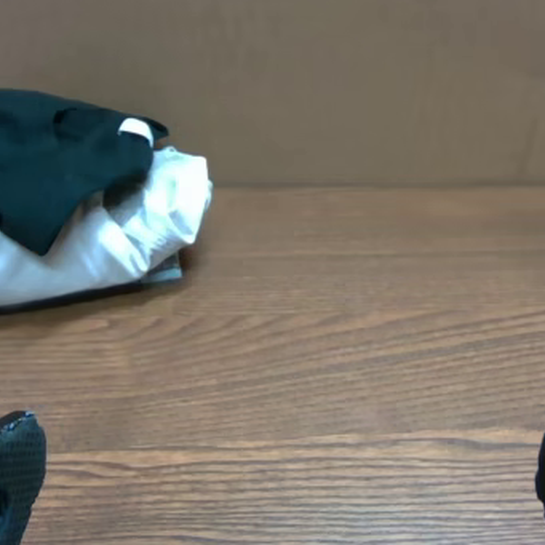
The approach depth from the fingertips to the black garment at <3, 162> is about 30.6 centimeters.
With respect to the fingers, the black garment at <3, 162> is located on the left.
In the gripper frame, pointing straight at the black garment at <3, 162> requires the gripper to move down.
